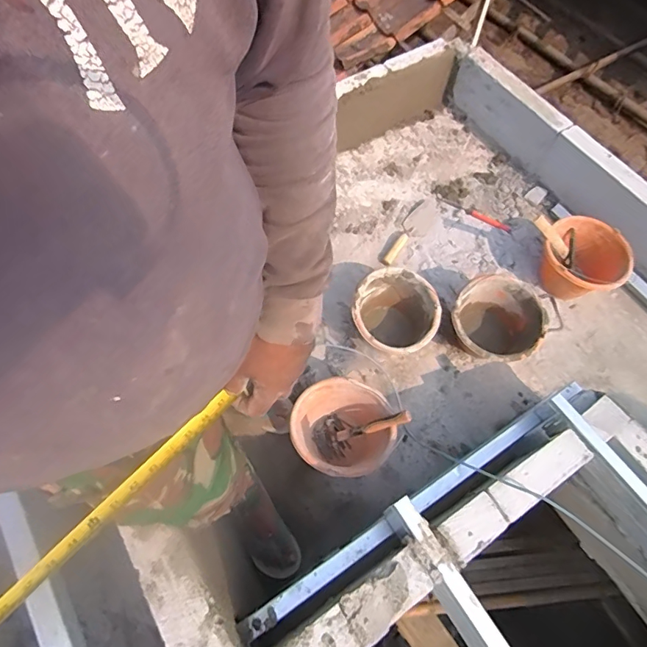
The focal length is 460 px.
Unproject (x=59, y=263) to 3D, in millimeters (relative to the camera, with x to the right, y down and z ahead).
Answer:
(-99, -23, 173)

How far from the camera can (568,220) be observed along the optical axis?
59.87 inches

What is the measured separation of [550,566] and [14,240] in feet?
9.128

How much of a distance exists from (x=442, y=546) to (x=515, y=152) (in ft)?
4.939

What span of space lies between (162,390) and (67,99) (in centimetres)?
18.3

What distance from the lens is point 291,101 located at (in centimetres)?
35.6

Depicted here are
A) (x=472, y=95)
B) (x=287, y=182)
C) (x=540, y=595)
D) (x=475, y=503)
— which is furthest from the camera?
(x=540, y=595)

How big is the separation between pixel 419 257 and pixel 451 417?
0.561m

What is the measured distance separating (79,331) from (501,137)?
74.69 inches

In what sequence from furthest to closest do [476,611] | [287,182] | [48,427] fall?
1. [476,611]
2. [287,182]
3. [48,427]

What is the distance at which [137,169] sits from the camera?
17.3 centimetres

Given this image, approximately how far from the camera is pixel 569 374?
141.2cm

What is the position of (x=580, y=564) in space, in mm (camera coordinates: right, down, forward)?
(1299, 1217, 2317)

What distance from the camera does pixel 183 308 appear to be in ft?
0.850

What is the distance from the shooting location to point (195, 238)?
0.760ft

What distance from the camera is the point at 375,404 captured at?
4.005 ft

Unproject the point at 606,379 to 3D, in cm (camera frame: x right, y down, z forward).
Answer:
(88.6, 17.6, 143.6)

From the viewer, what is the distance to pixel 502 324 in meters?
1.476

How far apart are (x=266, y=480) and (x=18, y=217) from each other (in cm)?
123.0

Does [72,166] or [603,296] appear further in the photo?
[603,296]

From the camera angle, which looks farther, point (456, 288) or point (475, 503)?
point (456, 288)

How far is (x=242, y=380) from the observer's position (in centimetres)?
49.6

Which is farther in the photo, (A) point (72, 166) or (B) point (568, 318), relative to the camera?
(B) point (568, 318)
